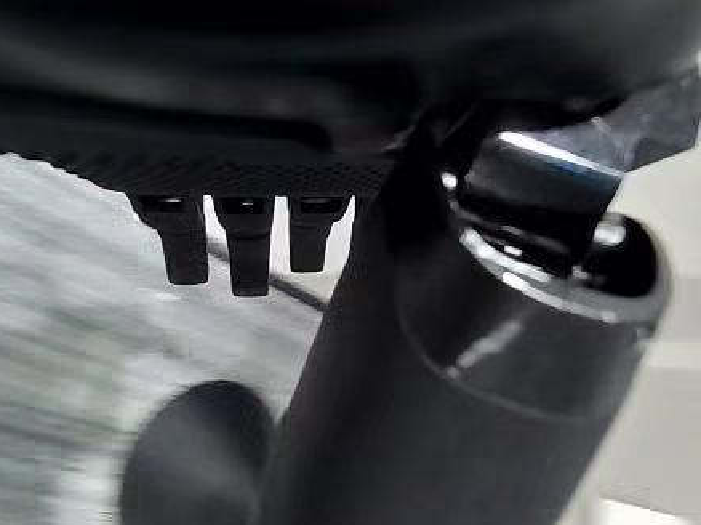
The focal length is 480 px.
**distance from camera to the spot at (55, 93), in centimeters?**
I'd say 6.0 centimeters.

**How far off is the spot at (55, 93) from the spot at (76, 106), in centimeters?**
Looks like 0.3 centimeters.

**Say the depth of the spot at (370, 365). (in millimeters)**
66 millimeters from the camera.

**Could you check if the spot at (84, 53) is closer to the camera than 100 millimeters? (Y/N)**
Y

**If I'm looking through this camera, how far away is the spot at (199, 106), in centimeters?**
The depth is 6.3 centimeters.

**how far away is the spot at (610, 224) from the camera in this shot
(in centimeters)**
Roughly 7.1 centimeters from the viewpoint.

